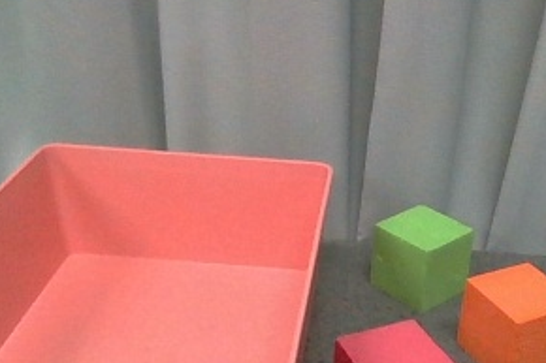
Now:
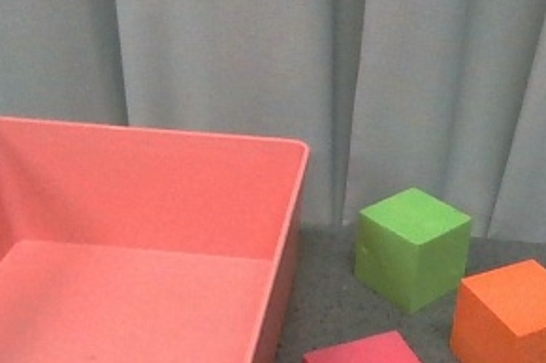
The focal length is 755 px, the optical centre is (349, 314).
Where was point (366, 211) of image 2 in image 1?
[381, 224]
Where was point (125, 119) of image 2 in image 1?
[165, 146]
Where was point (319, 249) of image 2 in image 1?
[338, 260]
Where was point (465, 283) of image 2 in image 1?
[471, 281]
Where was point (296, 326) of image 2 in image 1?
[321, 324]
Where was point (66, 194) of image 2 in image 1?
[115, 212]
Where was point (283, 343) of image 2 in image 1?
[311, 338]
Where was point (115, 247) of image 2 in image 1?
[157, 259]
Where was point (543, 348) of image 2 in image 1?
[538, 335]
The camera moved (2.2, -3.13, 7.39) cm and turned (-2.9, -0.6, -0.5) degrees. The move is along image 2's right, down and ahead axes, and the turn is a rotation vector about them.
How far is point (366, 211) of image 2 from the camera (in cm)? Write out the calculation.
Match in image 1: (381, 224)
Lens distortion: small
With the camera's turn undone = (381, 224) rotated by (2.9, 0.6, 0.5) degrees = (390, 185)
Disparity in y = 185 − 211 = -26 px
Pixels from centre = 185 − 314 = -129 px
Depth = (focal length × move down − pixels from centre × move ahead) / disparity = (755 × (-3.13) − (-129) × 7.39) / (-26) = (-2363.15 − (-953.31)) / (-26) = -1409.84 / (-26) = 54.2 cm
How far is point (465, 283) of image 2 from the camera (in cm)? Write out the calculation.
Match in image 1: (471, 281)
Lens distortion: small
With the camera's turn undone = (471, 281) rotated by (2.9, 0.6, 0.5) degrees = (480, 244)
Disparity in y = 244 − 283 = -39 px
Pixels from centre = 244 − 314 = -70 px
Depth = (focal length × move down − pixels from centre × move ahead) / disparity = (755 × (-3.13) − (-70) × 7.39) / (-39) = (-2363.15 − (-517.3)) / (-39) = -1845.85 / (-39) = 47.3 cm
